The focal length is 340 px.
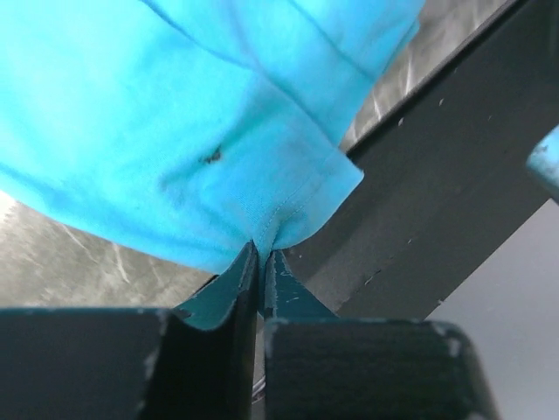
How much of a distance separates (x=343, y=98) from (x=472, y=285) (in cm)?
15.8

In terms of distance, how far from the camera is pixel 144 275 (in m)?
0.178

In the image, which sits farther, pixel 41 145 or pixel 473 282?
pixel 473 282

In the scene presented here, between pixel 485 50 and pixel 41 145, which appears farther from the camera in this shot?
pixel 485 50

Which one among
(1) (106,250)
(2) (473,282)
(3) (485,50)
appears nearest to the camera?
(1) (106,250)

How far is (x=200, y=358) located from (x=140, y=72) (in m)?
0.137

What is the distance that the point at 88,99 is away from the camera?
0.145 metres

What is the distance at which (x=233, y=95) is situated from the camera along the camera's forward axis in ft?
0.507

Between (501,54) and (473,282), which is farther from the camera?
(473,282)

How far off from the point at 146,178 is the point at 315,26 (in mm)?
109

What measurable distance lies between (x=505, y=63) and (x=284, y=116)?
140 mm

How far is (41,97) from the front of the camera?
5.56 inches

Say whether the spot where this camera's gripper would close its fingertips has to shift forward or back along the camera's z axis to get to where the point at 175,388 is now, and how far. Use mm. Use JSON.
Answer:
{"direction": "back", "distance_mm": 112}

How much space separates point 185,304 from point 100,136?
0.335 feet

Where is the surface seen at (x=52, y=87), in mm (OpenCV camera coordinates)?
(-94, -52, 141)

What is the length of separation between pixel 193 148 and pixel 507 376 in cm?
29.0

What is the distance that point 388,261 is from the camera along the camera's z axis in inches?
8.19

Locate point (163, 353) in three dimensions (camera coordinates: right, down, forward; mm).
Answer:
(-11, 14, 34)

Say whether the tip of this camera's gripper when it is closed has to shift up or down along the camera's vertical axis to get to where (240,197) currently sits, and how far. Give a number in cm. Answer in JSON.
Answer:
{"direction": "up", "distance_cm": 2.5}

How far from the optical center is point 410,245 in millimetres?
209

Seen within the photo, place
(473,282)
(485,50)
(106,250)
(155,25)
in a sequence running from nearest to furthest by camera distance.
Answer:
(155,25), (106,250), (485,50), (473,282)

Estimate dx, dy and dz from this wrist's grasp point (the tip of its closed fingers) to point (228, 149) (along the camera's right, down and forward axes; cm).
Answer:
(-1.8, -4.7, 1.3)

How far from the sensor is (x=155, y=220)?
0.529 ft

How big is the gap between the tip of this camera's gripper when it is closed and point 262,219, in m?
0.016

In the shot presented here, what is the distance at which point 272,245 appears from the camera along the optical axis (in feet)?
0.485

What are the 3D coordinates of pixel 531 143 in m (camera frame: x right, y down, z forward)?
(0.160, -0.043, 0.213)

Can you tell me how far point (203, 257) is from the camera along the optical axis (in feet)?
0.555
